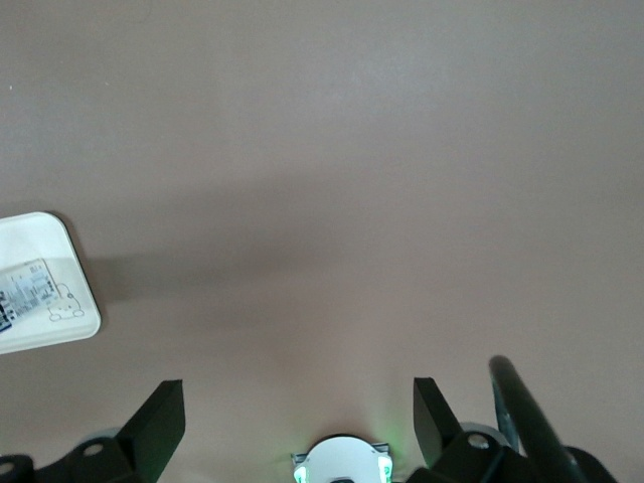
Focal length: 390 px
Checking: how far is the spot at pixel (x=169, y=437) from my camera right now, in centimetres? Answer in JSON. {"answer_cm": 13.4}
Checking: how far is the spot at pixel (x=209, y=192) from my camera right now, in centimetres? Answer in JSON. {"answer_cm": 59.8}
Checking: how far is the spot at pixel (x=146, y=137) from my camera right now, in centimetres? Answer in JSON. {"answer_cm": 57.2}
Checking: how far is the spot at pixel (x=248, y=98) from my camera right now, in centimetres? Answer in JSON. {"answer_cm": 55.9}
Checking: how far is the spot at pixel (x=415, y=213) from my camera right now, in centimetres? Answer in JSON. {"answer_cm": 61.3}
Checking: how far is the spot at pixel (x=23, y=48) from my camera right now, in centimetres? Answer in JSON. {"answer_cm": 53.5}
